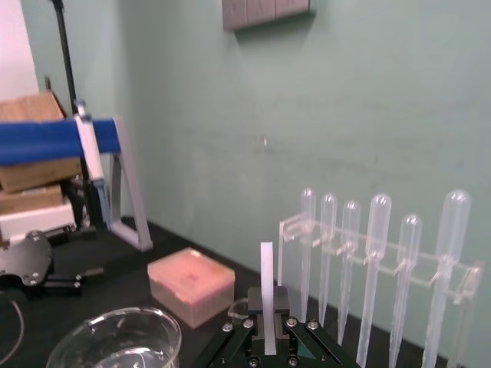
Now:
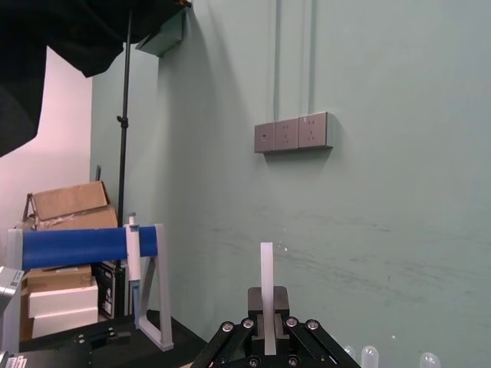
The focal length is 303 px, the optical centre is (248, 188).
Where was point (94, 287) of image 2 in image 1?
[68, 206]
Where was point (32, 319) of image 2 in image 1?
[7, 241]
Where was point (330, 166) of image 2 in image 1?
[312, 38]
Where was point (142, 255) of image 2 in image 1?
[101, 151]
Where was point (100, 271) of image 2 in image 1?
[71, 190]
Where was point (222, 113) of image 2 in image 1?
out of view
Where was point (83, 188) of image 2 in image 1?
[31, 101]
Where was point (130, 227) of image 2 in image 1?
[81, 118]
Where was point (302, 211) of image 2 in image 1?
[281, 97]
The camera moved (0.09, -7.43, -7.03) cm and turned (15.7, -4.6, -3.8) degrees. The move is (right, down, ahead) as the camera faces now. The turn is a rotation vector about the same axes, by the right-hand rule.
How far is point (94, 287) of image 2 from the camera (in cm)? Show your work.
Match in image 1: (68, 206)
Lens distortion: small
With the camera's turn undone = (68, 206) rotated by (-15.7, 4.6, 3.8) degrees = (88, 278)
Parallax in y = 278 - 287 = -9 px, too small to triangulate
Depth by eye ≈ 162.0 cm
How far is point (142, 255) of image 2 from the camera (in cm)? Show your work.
Match in image 1: (101, 151)
Lens distortion: small
With the camera's turn undone = (101, 151) rotated by (-15.7, 4.6, 3.8) degrees = (130, 226)
Parallax in y = 226 - 255 = -29 px
Pixels from centre = 226 - 188 = 38 px
Depth = (focal length × move down - pixels from centre × move ahead) / parallax = (303 × (-7.43) - 38 × (-7.03)) / (-29) = (-2251.29 - (-267.14)) / (-29) = -1984.15 / (-29) = 68.4 cm
